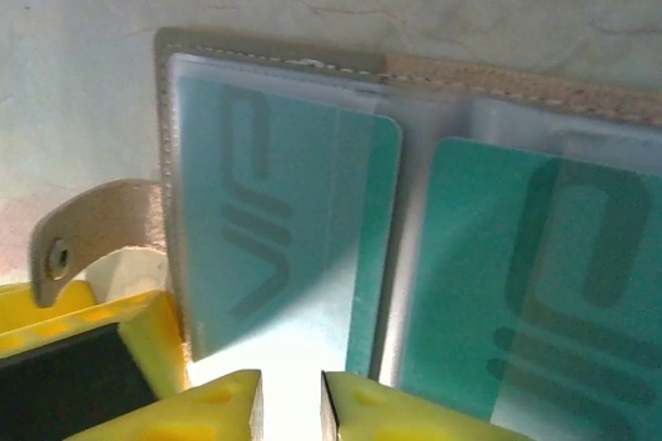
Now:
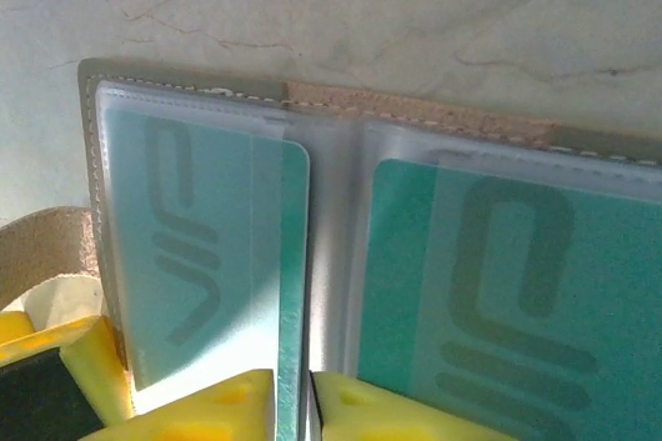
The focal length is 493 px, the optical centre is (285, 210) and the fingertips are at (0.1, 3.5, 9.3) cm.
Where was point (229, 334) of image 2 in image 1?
[296, 309]
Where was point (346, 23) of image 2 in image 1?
out of view
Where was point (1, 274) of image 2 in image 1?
[72, 244]
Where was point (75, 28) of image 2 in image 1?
out of view
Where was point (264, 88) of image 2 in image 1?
[358, 60]
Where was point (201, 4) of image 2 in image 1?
out of view
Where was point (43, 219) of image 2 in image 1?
[111, 191]
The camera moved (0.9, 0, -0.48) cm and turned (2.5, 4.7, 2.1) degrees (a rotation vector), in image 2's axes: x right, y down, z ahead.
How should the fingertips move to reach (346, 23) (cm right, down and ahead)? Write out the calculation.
In image 1: out of view, so can't triangulate
Estimated depth: about 8.1 cm
Right of the camera = (x - centre x) * depth / focal length = (346 - 285) * 8.1 / 493 = 1.0 cm
Down from the camera = (y - centre y) * depth / focal length = (23 - 210) * 8.1 / 493 = -3.1 cm
Offset = (right, down, depth) - fingertips = (1.0, -3.1, 8.1) - (0.1, 3.5, 9.3) = (0.9, -6.6, -1.2) cm
Between the fingers? no
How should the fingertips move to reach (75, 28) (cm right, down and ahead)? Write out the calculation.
In image 1: out of view, so can't triangulate
Estimated depth: about 11.9 cm
Right of the camera = (x - centre x) * depth / focal length = (75 - 285) * 11.9 / 493 = -5.1 cm
Down from the camera = (y - centre y) * depth / focal length = (28 - 210) * 11.9 / 493 = -4.4 cm
Offset = (right, down, depth) - fingertips = (-5.1, -4.4, 11.9) - (0.1, 3.5, 9.3) = (-5.2, -7.9, 2.6) cm
Between the fingers? no
